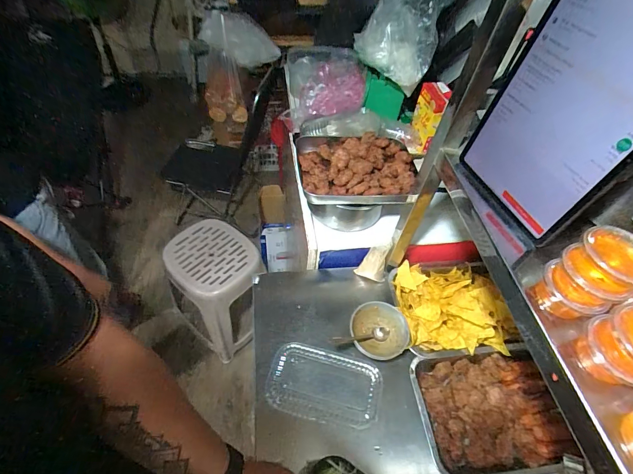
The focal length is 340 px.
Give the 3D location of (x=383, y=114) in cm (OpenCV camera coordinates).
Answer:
(20.6, -37.7, 103.2)

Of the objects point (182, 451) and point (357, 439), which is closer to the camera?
point (182, 451)

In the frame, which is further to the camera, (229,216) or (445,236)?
(229,216)

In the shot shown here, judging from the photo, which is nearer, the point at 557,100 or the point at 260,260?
the point at 557,100

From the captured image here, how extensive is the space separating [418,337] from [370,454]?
0.23 m

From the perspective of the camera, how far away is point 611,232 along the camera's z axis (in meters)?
0.30

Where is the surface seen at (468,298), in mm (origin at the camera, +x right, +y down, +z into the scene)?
(300, 121, 661)

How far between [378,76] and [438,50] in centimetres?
17.8

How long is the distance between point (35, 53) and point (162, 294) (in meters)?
1.41

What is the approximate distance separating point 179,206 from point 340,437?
153.6 centimetres

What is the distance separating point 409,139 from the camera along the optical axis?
955mm

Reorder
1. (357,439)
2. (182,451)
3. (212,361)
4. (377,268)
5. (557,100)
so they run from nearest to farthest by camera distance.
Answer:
1. (557,100)
2. (182,451)
3. (357,439)
4. (377,268)
5. (212,361)

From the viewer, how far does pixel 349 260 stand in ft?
2.53

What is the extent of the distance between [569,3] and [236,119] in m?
1.11

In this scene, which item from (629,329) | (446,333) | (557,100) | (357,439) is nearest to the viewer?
(629,329)

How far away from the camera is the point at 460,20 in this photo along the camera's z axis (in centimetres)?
82.5

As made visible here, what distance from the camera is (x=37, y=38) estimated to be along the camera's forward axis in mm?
1709

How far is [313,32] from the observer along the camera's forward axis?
118.3 centimetres

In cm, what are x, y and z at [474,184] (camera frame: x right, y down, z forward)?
(21.9, -7.2, 46.4)

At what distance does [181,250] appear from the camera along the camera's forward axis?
121.2 centimetres

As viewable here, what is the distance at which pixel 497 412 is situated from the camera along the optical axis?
595mm

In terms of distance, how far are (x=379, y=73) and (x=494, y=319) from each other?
0.66 meters

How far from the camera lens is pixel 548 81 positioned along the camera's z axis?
349 mm
